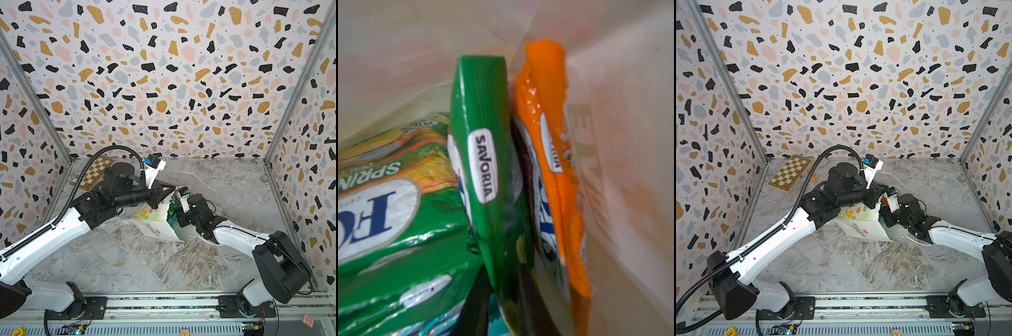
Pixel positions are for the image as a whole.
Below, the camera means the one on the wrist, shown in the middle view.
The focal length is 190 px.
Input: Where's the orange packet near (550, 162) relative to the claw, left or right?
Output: right
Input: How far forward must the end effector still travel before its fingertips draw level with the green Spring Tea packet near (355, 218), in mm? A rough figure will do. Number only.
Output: 19
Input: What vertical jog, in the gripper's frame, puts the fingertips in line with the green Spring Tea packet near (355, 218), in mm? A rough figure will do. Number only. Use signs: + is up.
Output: 18
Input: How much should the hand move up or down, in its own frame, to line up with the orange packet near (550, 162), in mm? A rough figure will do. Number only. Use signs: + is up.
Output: 53
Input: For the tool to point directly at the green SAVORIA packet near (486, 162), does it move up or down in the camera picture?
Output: up
